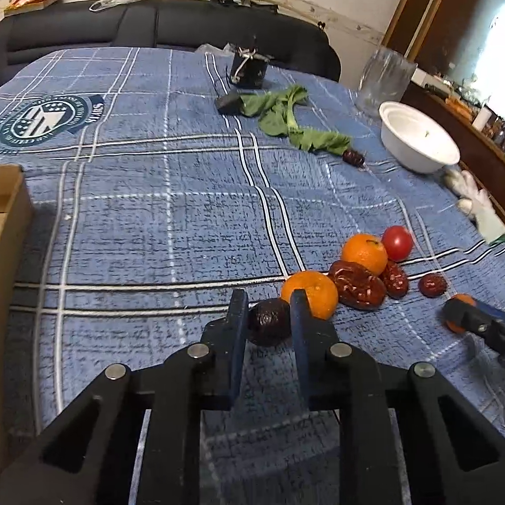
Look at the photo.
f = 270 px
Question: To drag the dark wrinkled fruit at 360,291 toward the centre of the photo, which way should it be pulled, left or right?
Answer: left

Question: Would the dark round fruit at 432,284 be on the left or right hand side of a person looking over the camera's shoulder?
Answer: right

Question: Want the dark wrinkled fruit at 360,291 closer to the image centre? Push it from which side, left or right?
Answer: right

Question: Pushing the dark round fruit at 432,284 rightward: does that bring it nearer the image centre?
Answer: no

